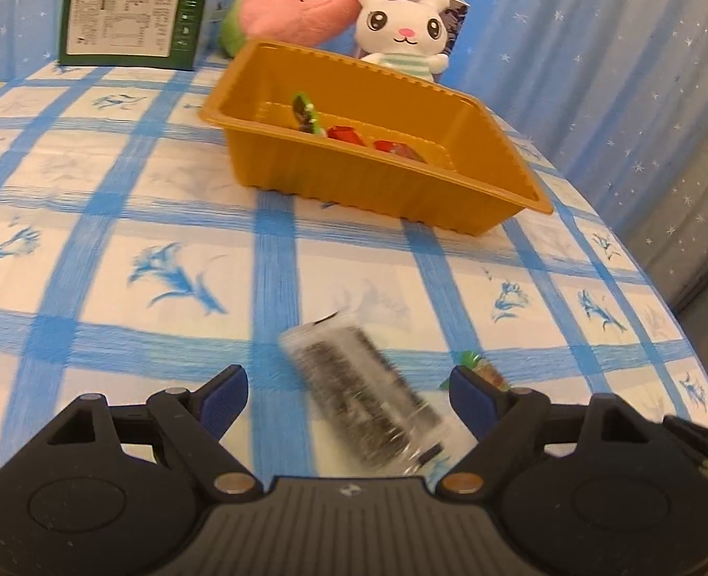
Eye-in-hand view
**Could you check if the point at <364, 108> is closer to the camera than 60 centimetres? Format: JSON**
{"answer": true}

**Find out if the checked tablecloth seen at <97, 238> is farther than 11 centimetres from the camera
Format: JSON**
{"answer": true}

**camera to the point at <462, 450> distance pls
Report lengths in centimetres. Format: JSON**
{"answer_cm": 18.9}

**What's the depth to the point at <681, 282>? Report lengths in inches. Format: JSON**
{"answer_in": 37.9}

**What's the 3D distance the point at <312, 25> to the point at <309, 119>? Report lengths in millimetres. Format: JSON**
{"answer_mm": 283}

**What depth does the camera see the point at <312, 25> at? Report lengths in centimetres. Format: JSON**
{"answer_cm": 47.5}

